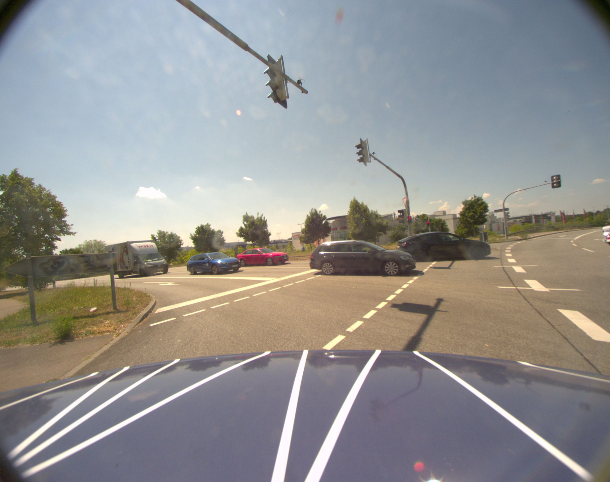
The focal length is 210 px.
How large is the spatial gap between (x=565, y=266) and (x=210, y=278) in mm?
17608

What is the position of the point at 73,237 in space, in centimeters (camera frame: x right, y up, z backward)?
(-1848, 50, -1700)

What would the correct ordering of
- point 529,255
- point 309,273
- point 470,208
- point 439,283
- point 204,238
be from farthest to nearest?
point 204,238, point 470,208, point 529,255, point 309,273, point 439,283

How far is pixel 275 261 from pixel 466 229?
49656 mm

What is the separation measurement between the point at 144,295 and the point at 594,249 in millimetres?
27806

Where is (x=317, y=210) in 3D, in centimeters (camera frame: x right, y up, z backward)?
(208, 617, -4059)

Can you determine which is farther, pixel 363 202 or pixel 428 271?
pixel 363 202

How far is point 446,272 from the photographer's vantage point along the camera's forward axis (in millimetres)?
9497

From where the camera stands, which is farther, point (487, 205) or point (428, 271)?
point (487, 205)

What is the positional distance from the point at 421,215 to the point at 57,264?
52.1m

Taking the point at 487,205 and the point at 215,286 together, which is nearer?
the point at 215,286

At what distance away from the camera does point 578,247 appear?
1745 centimetres

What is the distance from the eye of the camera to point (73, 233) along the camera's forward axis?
669 inches

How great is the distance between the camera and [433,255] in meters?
11.7

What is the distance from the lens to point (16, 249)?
45.8 ft

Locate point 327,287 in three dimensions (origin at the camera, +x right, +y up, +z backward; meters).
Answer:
(0.77, -1.61, -7.91)

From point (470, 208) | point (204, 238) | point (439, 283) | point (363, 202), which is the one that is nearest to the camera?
point (439, 283)

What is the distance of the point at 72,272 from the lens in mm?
5510

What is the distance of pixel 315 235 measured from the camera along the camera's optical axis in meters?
41.2

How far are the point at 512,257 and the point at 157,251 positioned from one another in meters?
28.0

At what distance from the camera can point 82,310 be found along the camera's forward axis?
6182 mm

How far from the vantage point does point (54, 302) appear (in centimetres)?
784

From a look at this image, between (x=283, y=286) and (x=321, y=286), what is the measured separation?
1.47 meters
